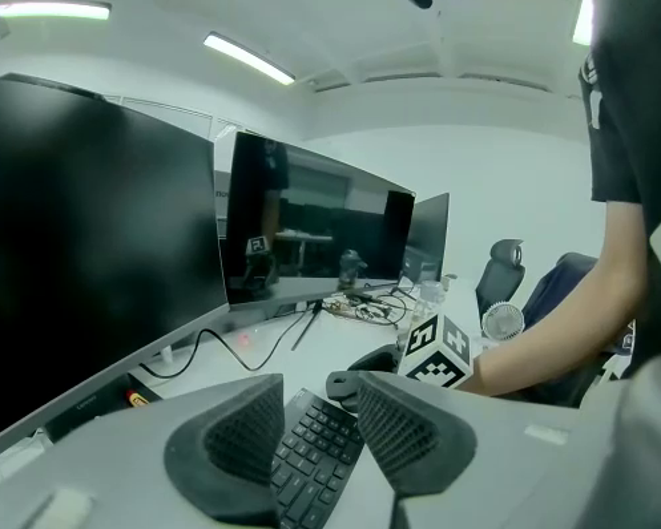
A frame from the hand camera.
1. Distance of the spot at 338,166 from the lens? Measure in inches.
~18 inches.
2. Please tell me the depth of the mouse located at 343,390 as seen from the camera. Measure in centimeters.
~29 centimeters.
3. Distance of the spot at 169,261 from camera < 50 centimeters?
Yes.
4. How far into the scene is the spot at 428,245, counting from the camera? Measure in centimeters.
~73 centimeters.
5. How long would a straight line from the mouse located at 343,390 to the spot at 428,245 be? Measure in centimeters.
~64 centimeters.
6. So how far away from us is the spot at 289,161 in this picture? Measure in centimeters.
~39 centimeters.
